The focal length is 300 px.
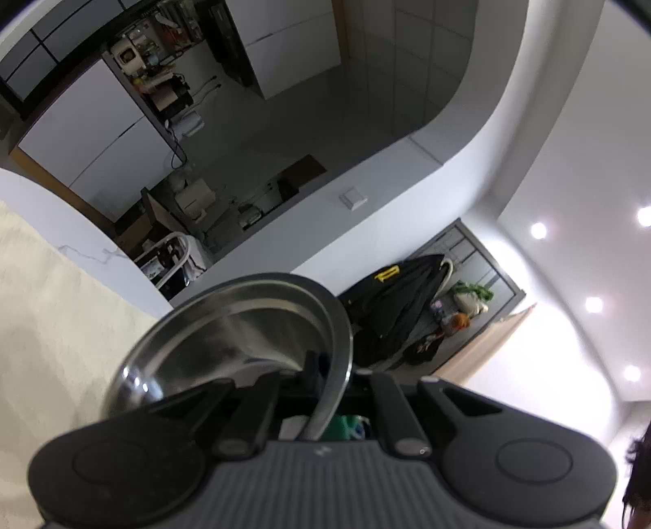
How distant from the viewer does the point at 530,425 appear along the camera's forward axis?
5.5 cm

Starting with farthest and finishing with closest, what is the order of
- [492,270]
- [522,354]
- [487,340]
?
[492,270] > [522,354] > [487,340]

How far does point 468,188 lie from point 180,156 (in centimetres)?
181.2

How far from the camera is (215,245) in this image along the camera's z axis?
220.1cm

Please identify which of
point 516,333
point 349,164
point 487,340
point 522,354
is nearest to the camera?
point 516,333

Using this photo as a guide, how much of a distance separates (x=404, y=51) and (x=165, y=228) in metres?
1.73

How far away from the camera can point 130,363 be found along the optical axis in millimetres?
154

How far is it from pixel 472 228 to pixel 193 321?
2210 mm

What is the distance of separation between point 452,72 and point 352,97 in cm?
112.7

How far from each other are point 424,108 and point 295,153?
1095 mm

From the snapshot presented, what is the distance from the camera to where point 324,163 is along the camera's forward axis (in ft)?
7.37

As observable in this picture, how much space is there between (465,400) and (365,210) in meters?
1.20

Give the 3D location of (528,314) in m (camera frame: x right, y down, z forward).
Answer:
(1.012, 0.130, 1.232)

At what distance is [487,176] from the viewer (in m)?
1.65

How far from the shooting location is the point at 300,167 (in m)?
2.28

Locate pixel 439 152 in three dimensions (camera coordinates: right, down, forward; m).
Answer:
(0.533, -0.621, 1.205)

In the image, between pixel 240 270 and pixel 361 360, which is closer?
pixel 240 270

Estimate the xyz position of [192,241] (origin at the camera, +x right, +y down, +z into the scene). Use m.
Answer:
(-0.581, -0.207, 1.248)

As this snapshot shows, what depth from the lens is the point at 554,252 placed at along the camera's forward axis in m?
1.62

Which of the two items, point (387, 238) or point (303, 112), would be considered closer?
point (387, 238)

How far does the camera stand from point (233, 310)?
0.17 m

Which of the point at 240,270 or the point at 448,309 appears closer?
the point at 240,270

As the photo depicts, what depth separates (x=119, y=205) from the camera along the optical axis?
1.58m
